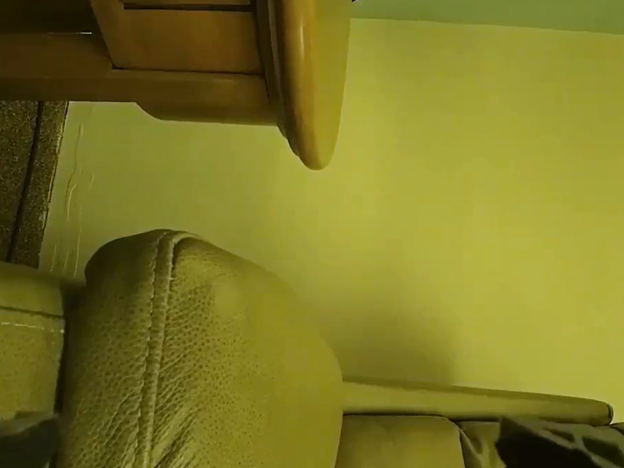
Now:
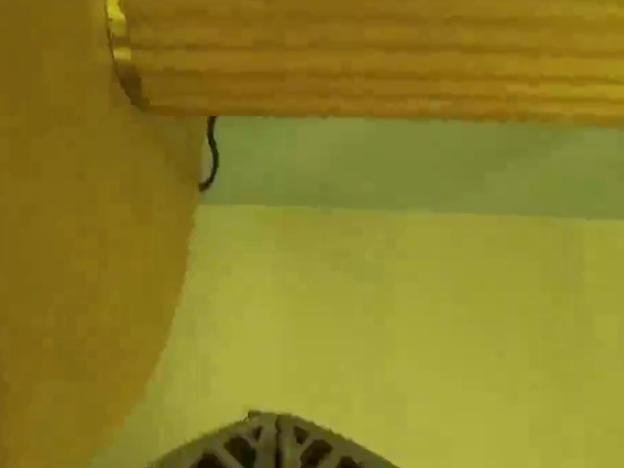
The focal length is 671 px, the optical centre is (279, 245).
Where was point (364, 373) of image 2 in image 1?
[434, 164]
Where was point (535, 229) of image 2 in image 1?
[589, 43]
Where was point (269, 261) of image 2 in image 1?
[352, 68]
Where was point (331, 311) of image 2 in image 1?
[407, 112]
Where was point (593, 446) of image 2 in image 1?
[623, 228]
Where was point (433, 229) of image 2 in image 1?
[498, 41]
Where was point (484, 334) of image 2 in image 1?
[537, 133]
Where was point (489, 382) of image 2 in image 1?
[540, 173]
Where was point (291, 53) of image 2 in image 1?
out of view
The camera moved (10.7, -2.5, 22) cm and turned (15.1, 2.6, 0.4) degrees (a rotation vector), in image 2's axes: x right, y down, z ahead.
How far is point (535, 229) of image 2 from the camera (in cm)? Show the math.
Match in image 1: (589, 43)
Lens distortion: too large to triangulate
Depth: about 123.1 cm
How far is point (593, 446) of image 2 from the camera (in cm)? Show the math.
Match in image 1: (623, 228)
Lens distortion: too large to triangulate
Depth: about 104.1 cm
